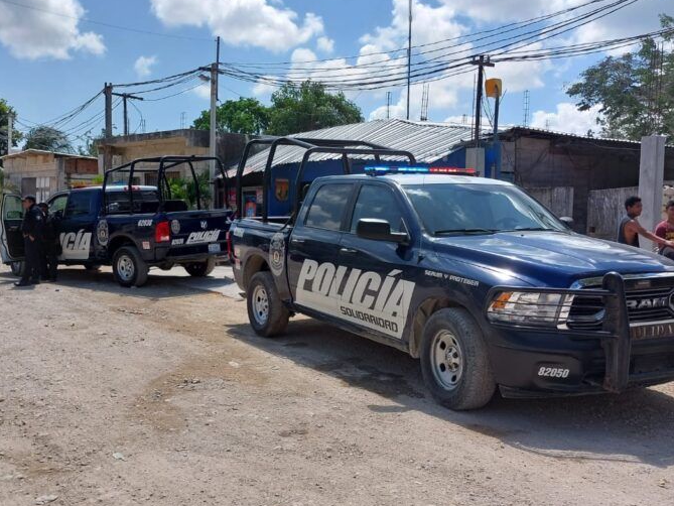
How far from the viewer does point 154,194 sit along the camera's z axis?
46.7 feet

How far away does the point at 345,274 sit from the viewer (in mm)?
7143

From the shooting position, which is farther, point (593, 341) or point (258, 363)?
point (258, 363)

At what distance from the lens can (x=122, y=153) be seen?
3016 cm

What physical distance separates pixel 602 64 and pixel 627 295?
2885 centimetres

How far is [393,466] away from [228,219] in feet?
30.9

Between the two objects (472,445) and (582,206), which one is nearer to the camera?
(472,445)

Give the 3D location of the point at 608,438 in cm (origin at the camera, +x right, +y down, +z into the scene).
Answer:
(179, 123, 524)

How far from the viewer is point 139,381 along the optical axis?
6.45m

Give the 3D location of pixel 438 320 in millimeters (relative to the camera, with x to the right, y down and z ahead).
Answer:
(761, 505, 5881)

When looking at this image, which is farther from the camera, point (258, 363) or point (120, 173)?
point (120, 173)

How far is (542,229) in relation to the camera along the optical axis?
6.75 m

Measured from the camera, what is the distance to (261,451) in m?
4.80

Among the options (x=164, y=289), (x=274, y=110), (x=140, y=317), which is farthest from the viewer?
(x=274, y=110)

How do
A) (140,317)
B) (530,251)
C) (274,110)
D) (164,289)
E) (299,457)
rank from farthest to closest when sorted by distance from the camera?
(274,110) → (164,289) → (140,317) → (530,251) → (299,457)

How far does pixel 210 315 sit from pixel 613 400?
5.59 meters

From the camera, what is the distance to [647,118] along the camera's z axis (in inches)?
1225

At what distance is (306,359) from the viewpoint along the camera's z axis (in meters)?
7.54

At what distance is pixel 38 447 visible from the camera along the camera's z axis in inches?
189

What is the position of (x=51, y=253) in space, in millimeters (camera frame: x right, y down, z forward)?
(-5351, 9, 14220)

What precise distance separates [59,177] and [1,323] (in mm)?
24714

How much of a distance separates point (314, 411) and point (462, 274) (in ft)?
4.85

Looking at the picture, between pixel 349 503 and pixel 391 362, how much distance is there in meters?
3.43
